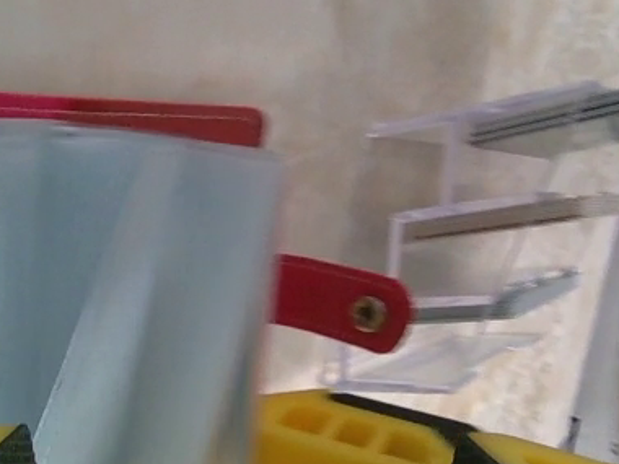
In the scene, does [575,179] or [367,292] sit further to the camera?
[575,179]

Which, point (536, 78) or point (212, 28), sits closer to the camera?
point (212, 28)

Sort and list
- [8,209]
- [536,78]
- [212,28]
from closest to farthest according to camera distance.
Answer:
[8,209], [212,28], [536,78]

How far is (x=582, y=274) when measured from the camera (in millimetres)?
560

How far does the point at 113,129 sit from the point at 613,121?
0.466ft

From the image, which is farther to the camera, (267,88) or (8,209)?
(267,88)

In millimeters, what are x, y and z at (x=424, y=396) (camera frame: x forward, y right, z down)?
(323, 56, 81)

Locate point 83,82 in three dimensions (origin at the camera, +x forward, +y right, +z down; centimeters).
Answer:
(12.4, -4.5, -3.0)

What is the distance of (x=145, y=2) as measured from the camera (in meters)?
0.132

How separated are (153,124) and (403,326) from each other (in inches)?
2.88

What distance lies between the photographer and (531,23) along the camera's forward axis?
321mm

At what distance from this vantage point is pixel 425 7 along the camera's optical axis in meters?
0.232

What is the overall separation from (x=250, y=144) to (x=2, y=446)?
0.341ft

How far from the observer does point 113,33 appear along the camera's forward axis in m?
0.127

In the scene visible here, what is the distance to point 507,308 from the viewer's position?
203 millimetres

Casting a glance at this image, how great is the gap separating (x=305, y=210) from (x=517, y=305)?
0.072 m

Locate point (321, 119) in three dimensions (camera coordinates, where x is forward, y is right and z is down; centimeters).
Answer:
(19.5, 0.3, -3.4)

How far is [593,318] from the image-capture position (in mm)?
649

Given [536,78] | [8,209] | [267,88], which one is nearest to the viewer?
[8,209]

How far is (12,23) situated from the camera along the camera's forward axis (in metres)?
0.109

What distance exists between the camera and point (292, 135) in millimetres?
184

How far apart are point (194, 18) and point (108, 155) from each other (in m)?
0.040

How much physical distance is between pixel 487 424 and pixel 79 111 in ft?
1.233
